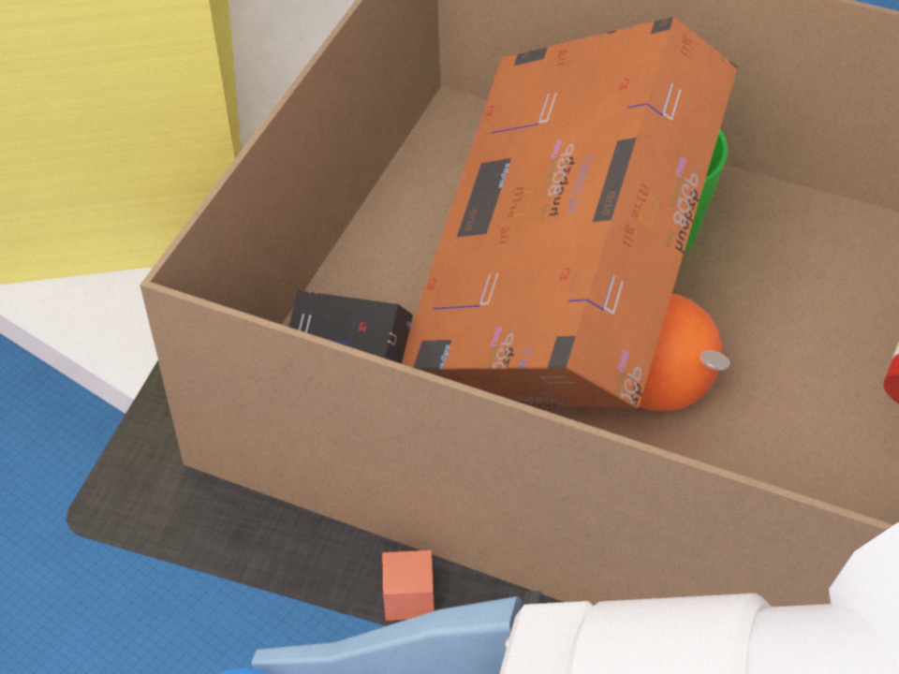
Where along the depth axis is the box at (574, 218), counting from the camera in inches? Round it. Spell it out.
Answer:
Thirty-eight inches
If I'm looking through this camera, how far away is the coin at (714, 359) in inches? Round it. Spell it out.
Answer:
Forty inches
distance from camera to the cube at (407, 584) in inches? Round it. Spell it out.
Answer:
Thirty-seven inches
